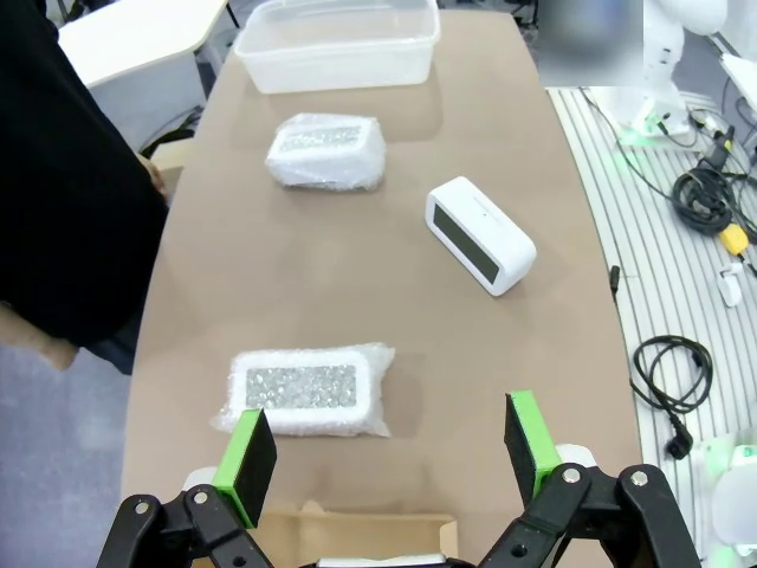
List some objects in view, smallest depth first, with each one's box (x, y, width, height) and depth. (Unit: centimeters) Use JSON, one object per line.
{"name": "brown cardboard box", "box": [252, 502, 206, 66], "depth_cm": 38.7}
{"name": "bubble-wrapped white box", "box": [213, 343, 181, 94], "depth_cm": 39.8}
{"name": "white digital clock", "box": [425, 176, 111, 120], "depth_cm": 43.7}
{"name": "coiled black cable", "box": [630, 335, 84, 124], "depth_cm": 48.4}
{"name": "bubble-wrapped white box", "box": [265, 114, 122, 78], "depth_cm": 51.2}
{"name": "coiled black cable", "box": [671, 167, 86, 77], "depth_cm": 65.8}
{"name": "clear plastic container", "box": [234, 0, 206, 93], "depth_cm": 73.5}
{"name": "white desk", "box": [59, 0, 167, 89], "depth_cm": 88.6}

